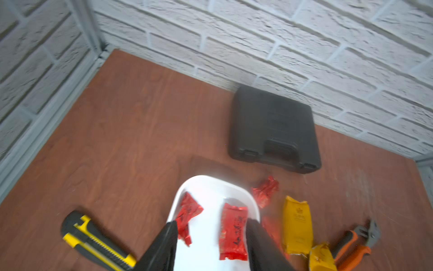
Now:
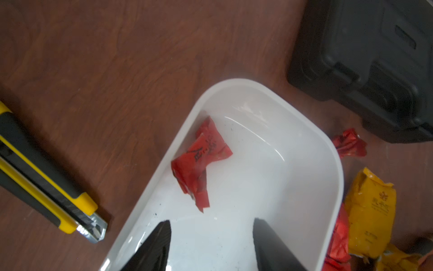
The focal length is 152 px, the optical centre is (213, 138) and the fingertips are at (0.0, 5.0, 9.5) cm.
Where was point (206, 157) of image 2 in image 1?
[187, 217]
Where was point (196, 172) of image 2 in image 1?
[183, 226]
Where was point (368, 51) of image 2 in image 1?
[260, 138]
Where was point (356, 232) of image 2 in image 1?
[290, 238]
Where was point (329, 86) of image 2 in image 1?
[248, 158]
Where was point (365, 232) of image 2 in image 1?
[295, 237]
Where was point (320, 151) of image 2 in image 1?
[245, 198]
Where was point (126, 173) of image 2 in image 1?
[148, 237]
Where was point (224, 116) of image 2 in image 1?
[195, 190]
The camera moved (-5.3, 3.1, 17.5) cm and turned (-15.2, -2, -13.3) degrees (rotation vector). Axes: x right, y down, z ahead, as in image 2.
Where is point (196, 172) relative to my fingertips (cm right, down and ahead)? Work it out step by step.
Same point in image 1: (183, 226)
Lens distortion: small, but non-square pixels can throw off triangulation
Depth ≈ 13.7 cm
Right of the camera ≈ -1.6 cm
Down from the camera ≈ 2.9 cm
Offset = (right, down, depth) - fingertips = (-1.6, 2.9, 13.7) - (0.0, 5.0, 9.5) = (-1.6, -2.1, 4.2) cm
Between the fingers? no
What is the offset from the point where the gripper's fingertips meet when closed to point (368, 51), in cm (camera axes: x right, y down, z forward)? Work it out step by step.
Same point in image 1: (260, 138)
Lens distortion: small
Corrected for the turn = (260, 138) rotated by (15.2, 2, 13.3) degrees = (271, 109)
Shift in x = 271 - 368 = -97 px
Pixels from centre = 271 - 213 = 58 px
Depth = (focal length × move right - pixels from centre × move ahead) / shift = (152 × (-5.3) - 58 × 17.5) / (-97) = (-805.6 - 1015) / (-97) = -1820.6 / (-97) = 18.8 cm
Right of the camera ≈ 19.2 cm
Down from the camera ≈ -10.1 cm
Offset = (right, down, depth) - fingertips = (19.2, -10.1, 18.8) - (0.0, 5.0, 9.5) = (19.2, -15.1, 9.3) cm
Between the fingers? no
